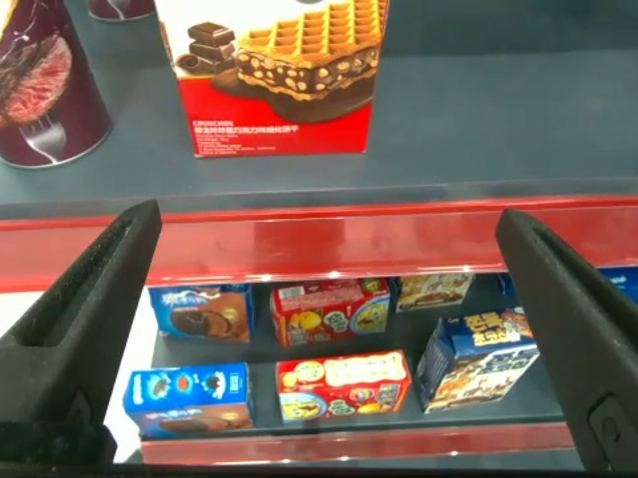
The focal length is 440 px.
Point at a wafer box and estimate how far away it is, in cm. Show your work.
Location: (277, 60)
Edge pixels: (178, 79), (375, 79)
Size in pixels = 375 - 178 = 197 px
Real size ≈ 9.5 cm
Distance = focal length * real size / size in pixels = 440 * 9.5 / 197 = 21.2 cm
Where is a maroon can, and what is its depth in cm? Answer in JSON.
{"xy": [3, 45], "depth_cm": 19.7}
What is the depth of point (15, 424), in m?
0.064
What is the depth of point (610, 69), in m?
0.299
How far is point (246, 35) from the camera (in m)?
0.193
